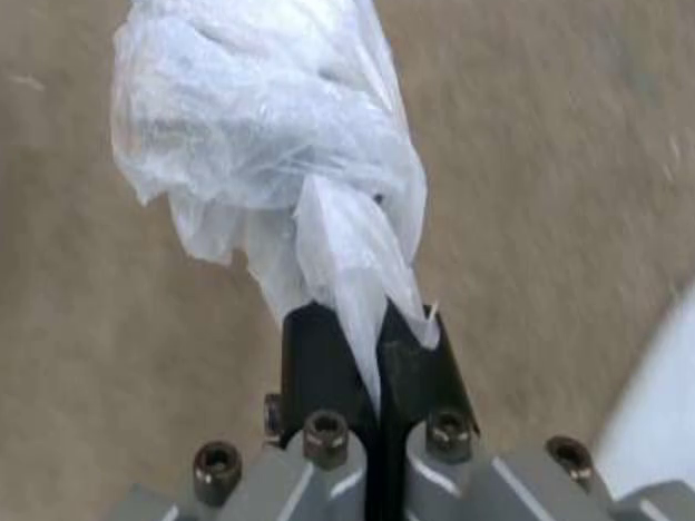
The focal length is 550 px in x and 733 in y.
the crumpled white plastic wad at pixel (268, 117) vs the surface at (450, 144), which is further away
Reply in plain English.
the surface at (450, 144)
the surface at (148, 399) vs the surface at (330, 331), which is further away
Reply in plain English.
the surface at (148, 399)
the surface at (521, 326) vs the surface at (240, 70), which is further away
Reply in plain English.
the surface at (521, 326)
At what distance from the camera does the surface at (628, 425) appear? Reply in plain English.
Close to 372 millimeters.
